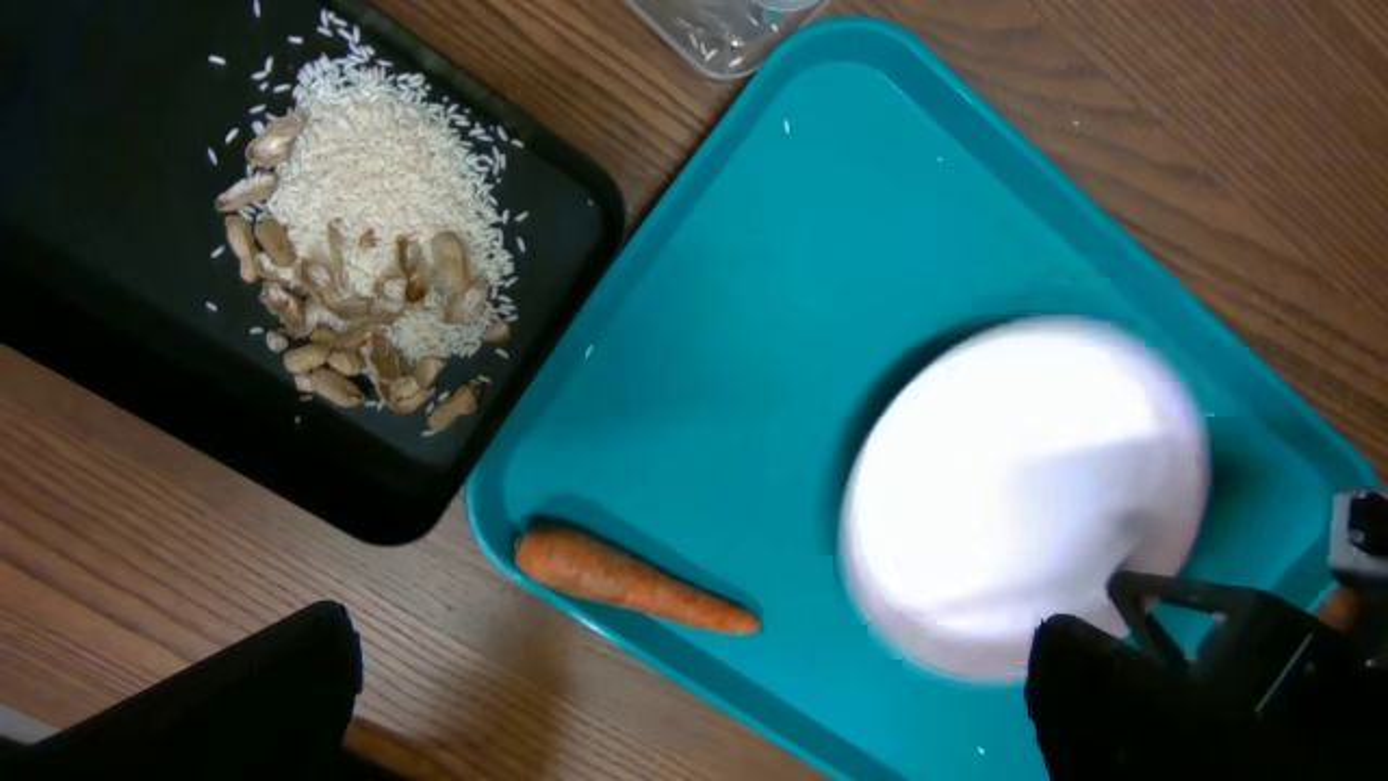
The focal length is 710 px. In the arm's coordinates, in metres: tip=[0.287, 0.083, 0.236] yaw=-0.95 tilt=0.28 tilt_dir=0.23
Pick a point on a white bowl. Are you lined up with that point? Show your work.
White bowl: pixel (1029, 480)
Spot straight below the gripper: (638, 364)
Gap right in the image ≈ 0.196 m
Gap up in the image ≈ -0.059 m
Image right, in the arm's axes = (cos(yaw), sin(yaw)) = (cos(-0.95), sin(-0.95)) = (0.582, -0.813)
Image up, in the arm's axes = (-sin(yaw), cos(yaw)) = (0.813, 0.582)
Move = gap right × image right + gap up × image up = 0.196 × (0.582, -0.813) + (-0.059) × (0.813, 0.582) = (0.066, -0.194) m
New position = tip + move = (0.287, 0.083) + (0.066, -0.194) = (0.353, -0.111) m
Length of the move = √(0.066² + (-0.194)²) = 0.205 m
Lined up (within 0.02 m)? 0.205 ≥ 0.02, so no
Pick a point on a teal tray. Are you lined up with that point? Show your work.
Teal tray: pixel (864, 226)
Spot straight below the gripper: (638, 364)
Gap right in the image ≈ 0.103 m
Gap up in the image ≈ 0.064 m
Image right, in the arm's axes = (cos(yaw), sin(yaw)) = (cos(-0.95), sin(-0.95)) = (0.582, -0.813)
Image up, in the arm's axes = (-sin(yaw), cos(yaw)) = (0.813, 0.582)
Move = gap right × image right + gap up × image up = 0.103 × (0.582, -0.813) + 0.064 × (0.813, 0.582) = (0.112, -0.046) m
New position = tip + move = (0.287, 0.083) + (0.112, -0.046) = (0.399, 0.037) m
Length of the move = √(0.112² + (-0.046)²) = 0.121 m
Lined up (within 0.02 m)? 0.121 ≥ 0.02, so no
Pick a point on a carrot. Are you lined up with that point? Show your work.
Carrot: pixel (567, 560)
Spot straight below the gripper: (638, 364)
Gap right in the image ≈ -0.034 m
Gap up in the image ≈ -0.085 m
Image right, in the arm's axes = (cos(yaw), sin(yaw)) = (cos(-0.95), sin(-0.95)) = (0.582, -0.813)
Image up, in the arm's axes = (-sin(yaw), cos(yaw)) = (0.813, 0.582)
Move = gap right × image right + gap up × image up = -0.034 × (0.582, -0.813) + (-0.085) × (0.813, 0.582) = (-0.089, -0.022) m
New position = tip + move = (0.287, 0.083) + (-0.089, -0.022) = (0.198, 0.061) m
Length of the move = √((-0.089)² + (-0.022)²) = 0.092 m
Lined up (within 0.02 m)? 0.092 ≥ 0.02, so no
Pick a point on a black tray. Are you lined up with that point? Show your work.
Black tray: pixel (118, 100)
Spot straight below the gripper: (638, 364)
Gap right in the image ≈ -0.211 m
Gap up in the image ≈ 0.109 m
Image right, in the arm's axes = (cos(yaw), sin(yaw)) = (cos(-0.95), sin(-0.95)) = (0.582, -0.813)
Image up, in the arm's axes = (-sin(yaw), cos(yaw)) = (0.813, 0.582)
Move = gap right × image right + gap up × image up = -0.211 × (0.582, -0.813) + 0.109 × (0.813, 0.582) = (-0.034, 0.235) m
New position = tip + move = (0.287, 0.083) + (-0.034, 0.235) = (0.253, 0.318) m
Length of the move = √((-0.034)² + 0.235²) = 0.237 m
Lined up (within 0.02 m)? 0.237 ≥ 0.02, so no
